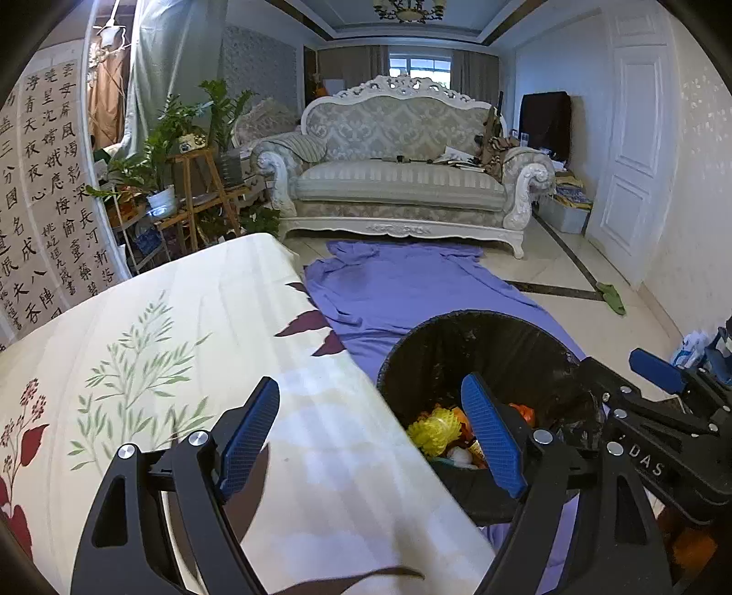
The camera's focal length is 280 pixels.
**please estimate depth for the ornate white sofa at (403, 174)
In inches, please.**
58.1 in

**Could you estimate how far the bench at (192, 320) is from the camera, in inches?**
10.3 in

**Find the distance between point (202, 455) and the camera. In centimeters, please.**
6.1 cm

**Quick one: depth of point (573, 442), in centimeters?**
23.1 cm

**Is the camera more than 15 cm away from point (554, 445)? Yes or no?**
no

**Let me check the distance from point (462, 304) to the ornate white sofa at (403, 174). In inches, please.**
32.0 in

